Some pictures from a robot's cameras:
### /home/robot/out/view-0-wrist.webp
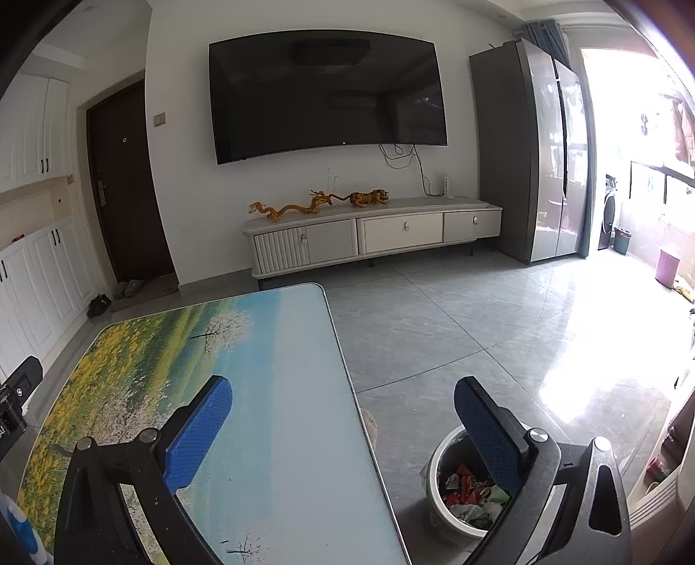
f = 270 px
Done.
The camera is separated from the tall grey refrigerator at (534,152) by 1244 millimeters.
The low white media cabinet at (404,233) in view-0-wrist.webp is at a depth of 1624 millimeters.
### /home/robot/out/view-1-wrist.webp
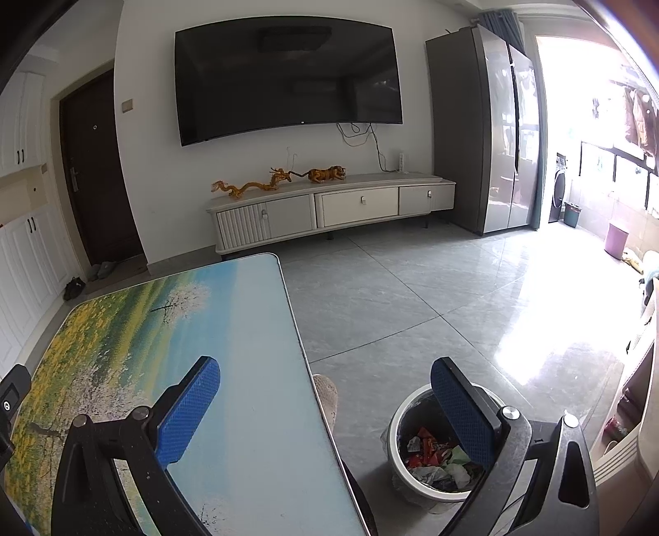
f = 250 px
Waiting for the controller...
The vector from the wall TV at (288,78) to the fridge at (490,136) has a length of 1433 millimeters.
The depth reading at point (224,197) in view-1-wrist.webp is 1462 millimeters.
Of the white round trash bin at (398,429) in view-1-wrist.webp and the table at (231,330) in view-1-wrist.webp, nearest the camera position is the table.
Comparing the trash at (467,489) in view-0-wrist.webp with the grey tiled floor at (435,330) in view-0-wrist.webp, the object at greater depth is the grey tiled floor.
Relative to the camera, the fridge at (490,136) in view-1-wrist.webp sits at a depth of 1269 millimeters.
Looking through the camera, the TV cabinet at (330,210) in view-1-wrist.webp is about 1551 millimeters away.
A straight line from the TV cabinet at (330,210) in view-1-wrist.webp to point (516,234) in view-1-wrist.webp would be 1708 millimeters long.
